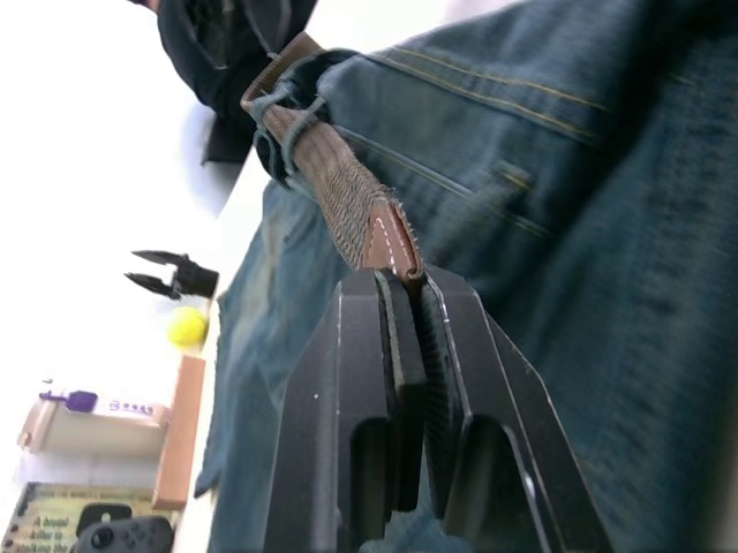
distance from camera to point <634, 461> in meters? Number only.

0.097

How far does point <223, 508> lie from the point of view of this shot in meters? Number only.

0.339

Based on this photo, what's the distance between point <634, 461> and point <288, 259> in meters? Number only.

0.251

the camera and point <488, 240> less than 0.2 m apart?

yes

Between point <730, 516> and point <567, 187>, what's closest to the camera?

point <730, 516>

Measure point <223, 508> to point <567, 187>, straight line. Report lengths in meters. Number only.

0.337

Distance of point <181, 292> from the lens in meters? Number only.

0.752

